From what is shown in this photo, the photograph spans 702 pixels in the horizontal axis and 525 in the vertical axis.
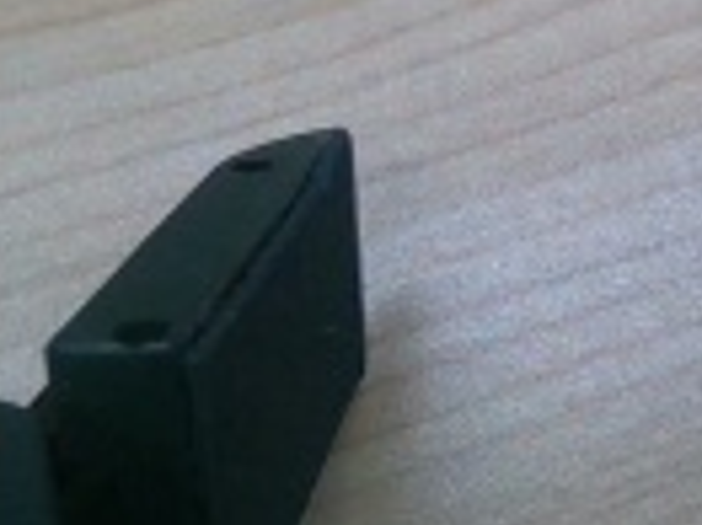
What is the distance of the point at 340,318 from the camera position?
0.090 m

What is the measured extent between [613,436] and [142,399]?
0.052 meters

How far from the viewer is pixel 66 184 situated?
0.414 ft

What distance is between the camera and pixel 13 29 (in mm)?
136

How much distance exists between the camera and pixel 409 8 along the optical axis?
0.128 meters

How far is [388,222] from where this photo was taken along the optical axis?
11.8cm

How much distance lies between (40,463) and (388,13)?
76 mm

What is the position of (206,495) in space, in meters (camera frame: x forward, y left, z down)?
(0.069, 0.007, 0.013)

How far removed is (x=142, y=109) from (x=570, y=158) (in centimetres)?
4.5

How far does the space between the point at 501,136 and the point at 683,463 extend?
3.8 centimetres

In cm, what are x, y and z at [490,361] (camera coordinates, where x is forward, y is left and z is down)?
(11.1, -1.3, 0.9)

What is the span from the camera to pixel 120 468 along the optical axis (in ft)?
0.229

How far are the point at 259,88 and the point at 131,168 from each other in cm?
1.5

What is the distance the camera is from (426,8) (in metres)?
0.128

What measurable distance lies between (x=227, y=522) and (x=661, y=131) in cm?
6.6

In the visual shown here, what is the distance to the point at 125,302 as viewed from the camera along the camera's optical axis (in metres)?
0.072

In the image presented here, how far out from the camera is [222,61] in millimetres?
130

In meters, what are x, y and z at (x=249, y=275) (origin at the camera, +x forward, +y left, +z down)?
(0.075, 0.006, 0.001)
